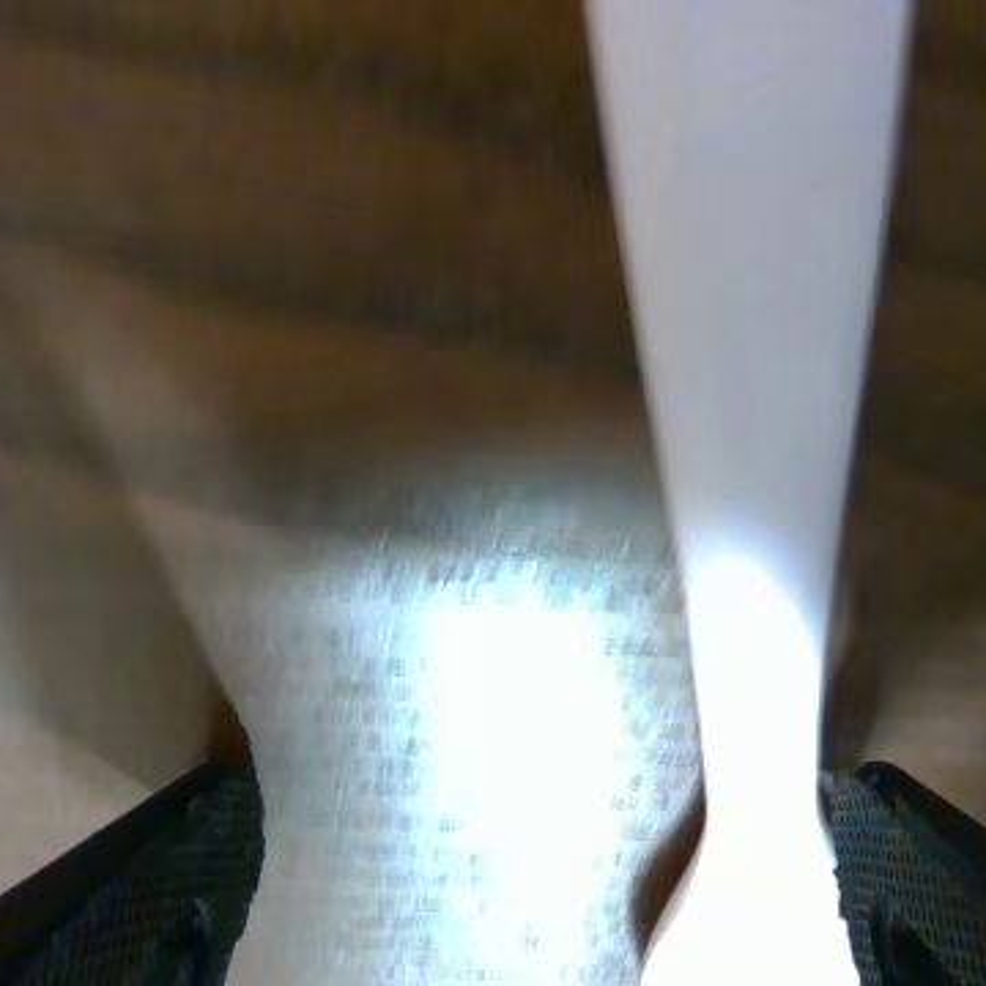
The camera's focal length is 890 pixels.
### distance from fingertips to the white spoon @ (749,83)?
Around 73 mm, I'd say.

